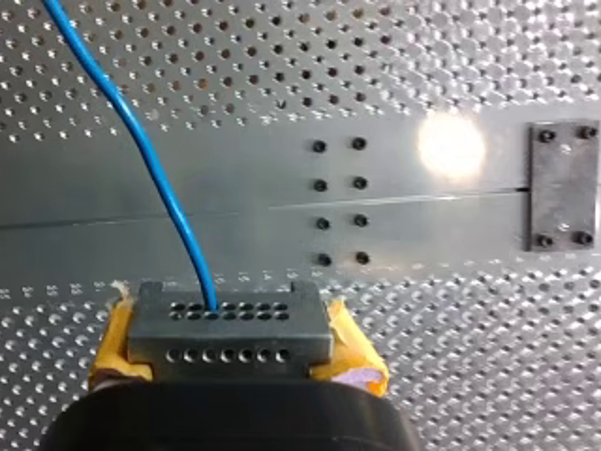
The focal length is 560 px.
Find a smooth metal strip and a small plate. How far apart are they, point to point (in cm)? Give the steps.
Smooth metal strip: pixel (8, 200), depth ≈ 45.7 cm
Small plate: pixel (564, 185), depth ≈ 43.5 cm
Difference across the image ≈ 43.4 cm
Depth difference = 45.7 - 43.5 = 2.2 cm
Distance = sqrt(difference across the image^2 + depth difference^2) = sqrt(43.4^2 + 2.2^2) = 43.5 cm
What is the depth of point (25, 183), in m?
0.454
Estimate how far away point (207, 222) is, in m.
0.455
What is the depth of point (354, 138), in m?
0.438
